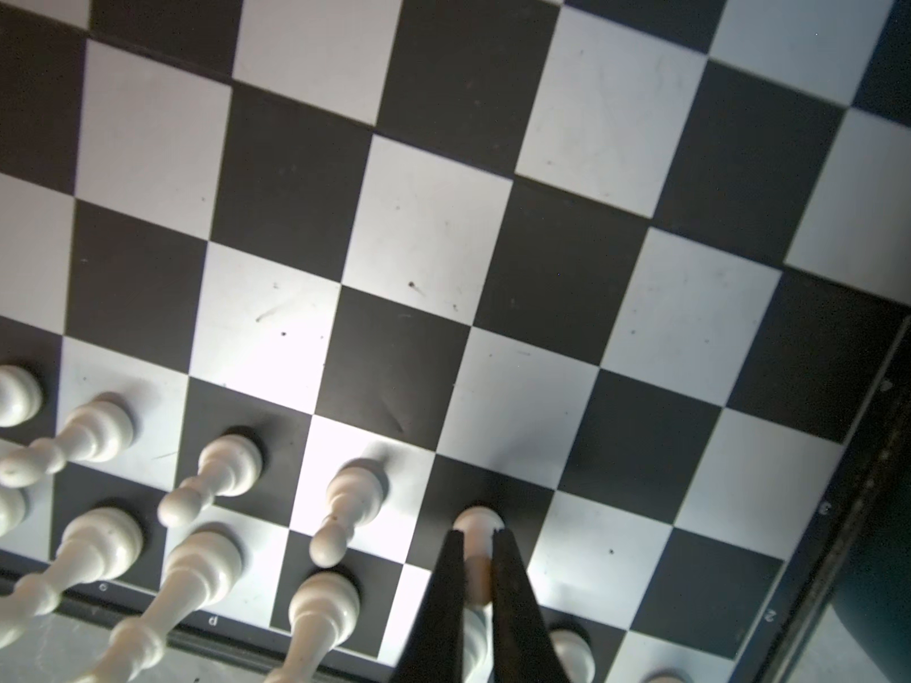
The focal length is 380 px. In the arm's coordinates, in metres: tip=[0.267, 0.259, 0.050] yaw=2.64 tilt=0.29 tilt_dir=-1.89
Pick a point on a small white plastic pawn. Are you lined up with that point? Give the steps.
Small white plastic pawn: pixel (93, 437)
Going straight down, the gripper lands at: (476, 507)
Offset right in the image: about -0.101 m
Offset up in the image: about 0.023 m
Image right, in the arm's axes = (cos(yaw), sin(yaw)) = (cos(2.64), sin(2.64)) = (-0.877, 0.481)
Image up, in the arm's axes = (-sin(yaw), cos(yaw)) = (-0.481, -0.877)
Move = offset right * image right + offset up * image up = -0.101 * (-0.877, 0.481) + 0.023 * (-0.481, -0.877) = (0.078, -0.069) m
New position = tip + move = (0.267, 0.259) + (0.078, -0.069) = (0.345, 0.190) m
Length of the move = sqrt(0.078^2 + (-0.069)^2) = 0.104 m
Lined up (within 0.02 m)? 0.104 >= 0.02, so no
